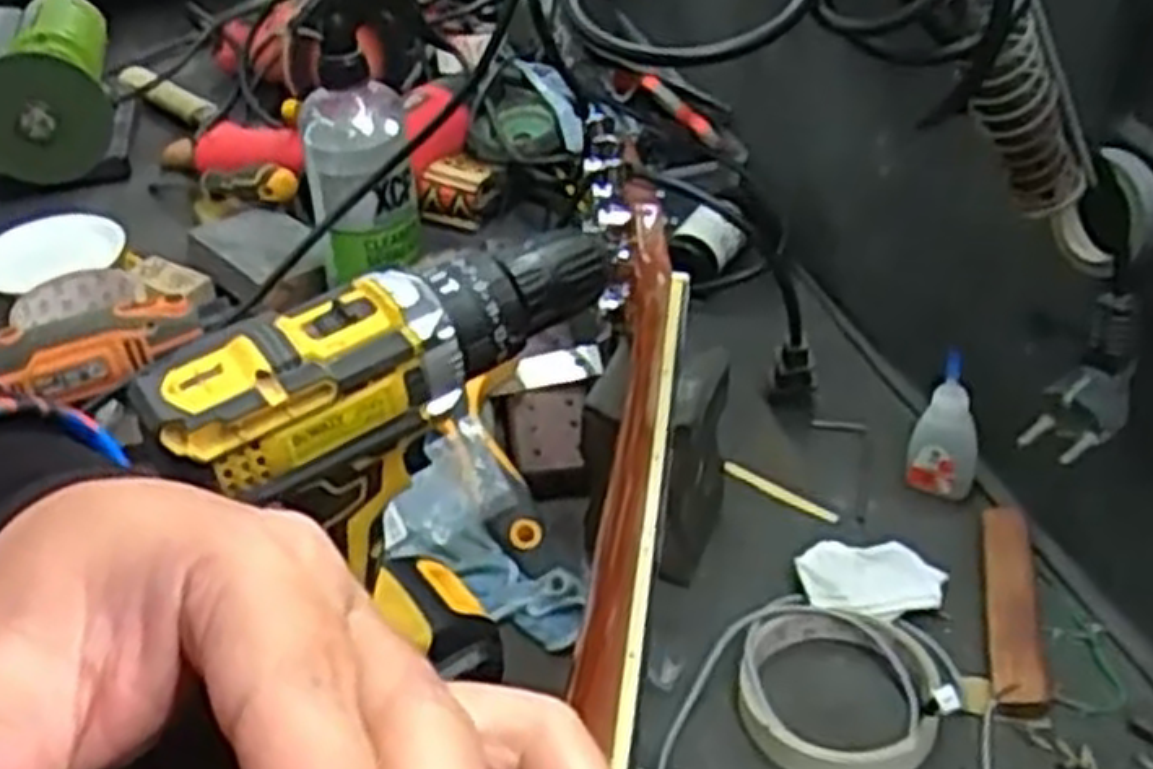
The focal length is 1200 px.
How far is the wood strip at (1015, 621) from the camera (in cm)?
55.8
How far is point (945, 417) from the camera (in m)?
0.610
